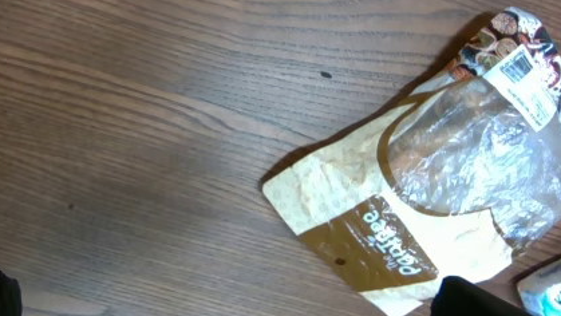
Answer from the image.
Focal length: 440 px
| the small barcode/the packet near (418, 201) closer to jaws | packet |
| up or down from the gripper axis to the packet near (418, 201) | down |
